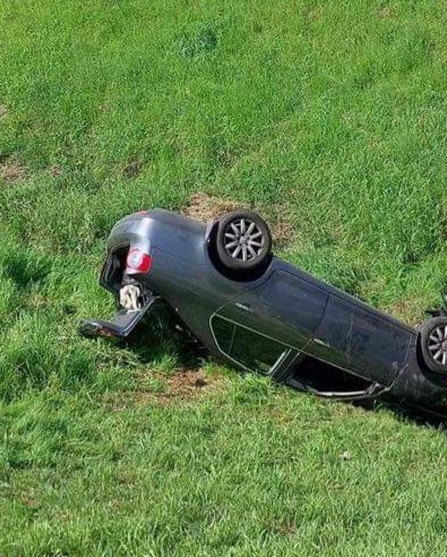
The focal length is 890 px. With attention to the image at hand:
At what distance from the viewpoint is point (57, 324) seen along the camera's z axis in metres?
8.45

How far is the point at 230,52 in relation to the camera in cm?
1360

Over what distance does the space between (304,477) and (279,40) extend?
895 centimetres

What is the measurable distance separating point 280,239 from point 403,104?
3.02m

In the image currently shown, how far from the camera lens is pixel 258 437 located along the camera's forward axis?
23.1 feet

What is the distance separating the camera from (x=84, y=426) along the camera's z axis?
6749mm

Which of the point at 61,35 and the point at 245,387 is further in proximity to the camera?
the point at 61,35

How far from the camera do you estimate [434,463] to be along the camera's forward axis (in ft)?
23.0

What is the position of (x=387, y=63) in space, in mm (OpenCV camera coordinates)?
(2413, -3175, 12960)

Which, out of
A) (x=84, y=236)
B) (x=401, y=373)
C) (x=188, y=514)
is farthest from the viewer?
(x=84, y=236)

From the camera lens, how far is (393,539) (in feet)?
16.4

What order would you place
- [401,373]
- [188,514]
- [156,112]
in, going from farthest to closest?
1. [156,112]
2. [401,373]
3. [188,514]

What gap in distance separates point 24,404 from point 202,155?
234 inches

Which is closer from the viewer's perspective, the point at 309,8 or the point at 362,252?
the point at 362,252

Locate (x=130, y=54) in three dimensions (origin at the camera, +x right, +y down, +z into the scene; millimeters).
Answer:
(-1437, -3472, 13810)

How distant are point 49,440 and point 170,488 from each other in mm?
1087

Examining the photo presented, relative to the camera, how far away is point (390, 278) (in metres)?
10.4

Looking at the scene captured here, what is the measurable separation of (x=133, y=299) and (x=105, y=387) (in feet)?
3.07

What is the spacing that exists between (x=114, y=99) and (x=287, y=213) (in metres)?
3.52

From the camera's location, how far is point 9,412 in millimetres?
6727

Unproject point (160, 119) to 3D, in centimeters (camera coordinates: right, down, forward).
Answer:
(-89, -227, 1270)

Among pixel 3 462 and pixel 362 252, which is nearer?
pixel 3 462

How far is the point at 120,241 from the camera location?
8.24 meters
